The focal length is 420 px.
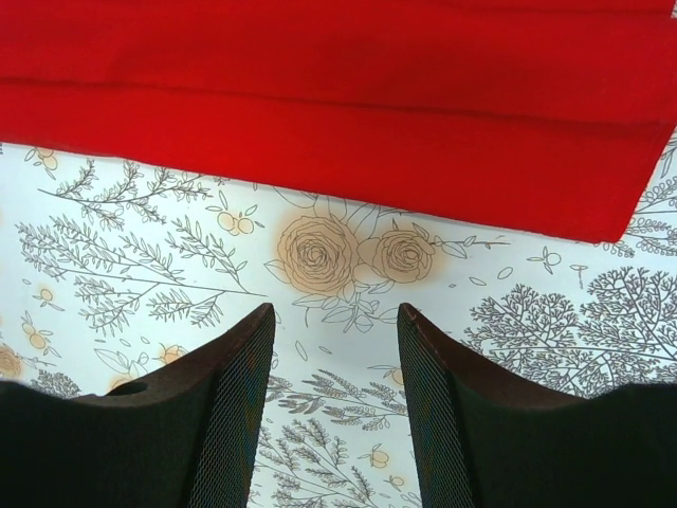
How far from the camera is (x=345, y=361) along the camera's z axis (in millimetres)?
219

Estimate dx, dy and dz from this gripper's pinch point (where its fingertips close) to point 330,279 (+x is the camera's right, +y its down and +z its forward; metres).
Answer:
(-0.003, -0.009, 0.054)

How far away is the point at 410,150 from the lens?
168 millimetres

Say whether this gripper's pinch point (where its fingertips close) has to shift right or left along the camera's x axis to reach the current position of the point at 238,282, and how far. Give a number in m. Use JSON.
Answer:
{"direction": "left", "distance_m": 0.051}

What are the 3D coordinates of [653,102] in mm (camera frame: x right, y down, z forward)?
(108, -54, 141)

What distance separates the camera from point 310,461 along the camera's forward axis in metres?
0.255

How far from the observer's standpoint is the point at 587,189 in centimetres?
15.7

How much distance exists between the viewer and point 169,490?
6.4 centimetres

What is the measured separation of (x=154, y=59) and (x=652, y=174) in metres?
0.202

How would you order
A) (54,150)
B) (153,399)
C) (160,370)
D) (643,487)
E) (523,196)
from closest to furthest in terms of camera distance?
(643,487) → (153,399) → (160,370) → (523,196) → (54,150)

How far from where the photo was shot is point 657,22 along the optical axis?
13.4 centimetres

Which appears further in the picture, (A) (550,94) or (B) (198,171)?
(B) (198,171)

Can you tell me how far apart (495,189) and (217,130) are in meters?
0.119

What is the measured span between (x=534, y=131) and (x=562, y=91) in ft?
0.052

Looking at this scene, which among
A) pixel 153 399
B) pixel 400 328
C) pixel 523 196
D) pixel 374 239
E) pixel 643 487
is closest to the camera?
pixel 643 487

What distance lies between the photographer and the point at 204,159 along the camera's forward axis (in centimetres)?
18.6

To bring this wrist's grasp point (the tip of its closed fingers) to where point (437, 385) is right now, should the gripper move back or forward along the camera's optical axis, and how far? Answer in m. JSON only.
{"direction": "back", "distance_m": 0.062}

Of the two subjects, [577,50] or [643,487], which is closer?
[643,487]

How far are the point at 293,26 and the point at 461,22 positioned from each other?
63mm

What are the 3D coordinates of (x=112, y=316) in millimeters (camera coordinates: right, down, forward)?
(-135, 35, 247)

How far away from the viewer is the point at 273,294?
214 millimetres

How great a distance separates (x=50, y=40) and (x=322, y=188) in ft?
0.451

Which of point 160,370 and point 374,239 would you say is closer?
point 160,370

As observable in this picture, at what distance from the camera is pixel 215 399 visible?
0.078 meters

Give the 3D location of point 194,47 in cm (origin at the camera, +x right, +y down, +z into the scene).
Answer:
(-6.0, -8.7, 17.0)

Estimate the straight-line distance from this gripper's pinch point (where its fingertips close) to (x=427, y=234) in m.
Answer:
0.061

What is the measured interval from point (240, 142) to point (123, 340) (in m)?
0.154
